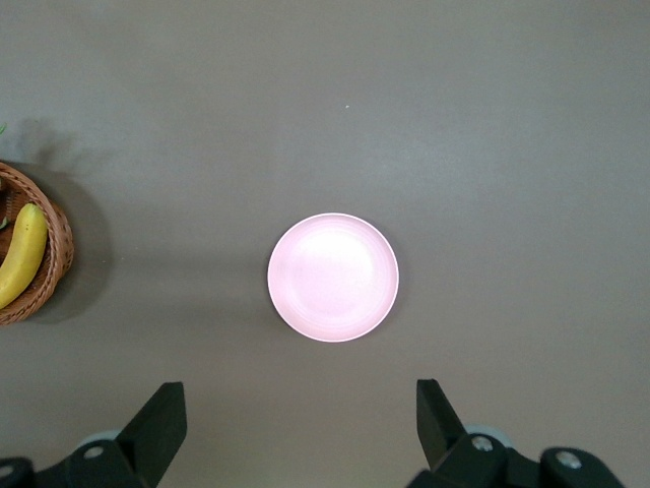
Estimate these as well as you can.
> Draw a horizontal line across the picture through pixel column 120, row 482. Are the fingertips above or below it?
Above.
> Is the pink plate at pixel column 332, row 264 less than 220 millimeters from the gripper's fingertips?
No.
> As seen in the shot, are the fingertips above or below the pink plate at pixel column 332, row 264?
Below.
